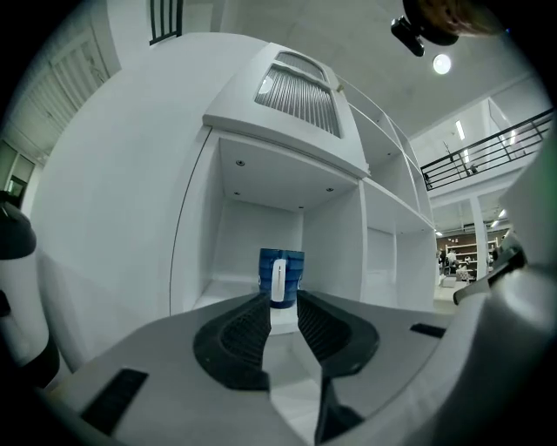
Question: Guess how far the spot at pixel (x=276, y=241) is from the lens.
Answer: 39cm

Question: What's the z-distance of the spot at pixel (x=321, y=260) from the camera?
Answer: 31cm

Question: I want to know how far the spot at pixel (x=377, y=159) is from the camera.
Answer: 52cm

